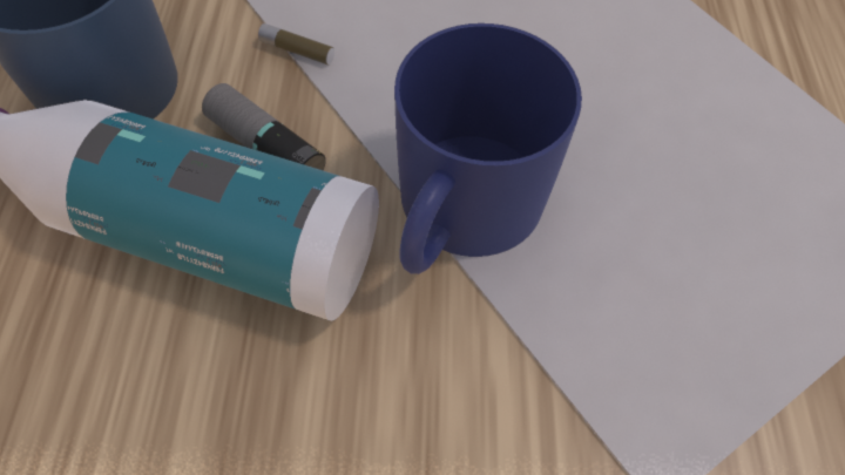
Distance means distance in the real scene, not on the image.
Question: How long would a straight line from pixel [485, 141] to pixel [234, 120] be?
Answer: Approx. 130 mm.

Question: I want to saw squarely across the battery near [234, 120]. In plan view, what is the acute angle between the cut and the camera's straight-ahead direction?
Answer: Approx. 40°.

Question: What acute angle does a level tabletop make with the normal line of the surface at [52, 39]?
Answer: Approx. 0°.

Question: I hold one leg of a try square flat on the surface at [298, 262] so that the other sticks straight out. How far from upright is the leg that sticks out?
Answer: Approx. 45°.

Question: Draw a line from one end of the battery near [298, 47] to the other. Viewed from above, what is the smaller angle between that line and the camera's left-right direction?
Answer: Approx. 24°.

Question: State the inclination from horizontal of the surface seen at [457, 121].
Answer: Approx. 88°.

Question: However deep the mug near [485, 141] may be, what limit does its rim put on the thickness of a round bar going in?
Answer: Approx. 73 mm.

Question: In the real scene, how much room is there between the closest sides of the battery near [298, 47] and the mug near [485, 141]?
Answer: Approx. 79 mm.

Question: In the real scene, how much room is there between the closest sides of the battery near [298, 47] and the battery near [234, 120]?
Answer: Approx. 41 mm.

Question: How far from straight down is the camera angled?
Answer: Approx. 30°.

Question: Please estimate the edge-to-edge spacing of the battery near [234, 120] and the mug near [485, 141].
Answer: Approx. 39 mm.

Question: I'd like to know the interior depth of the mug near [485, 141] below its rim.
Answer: Approx. 74 mm.

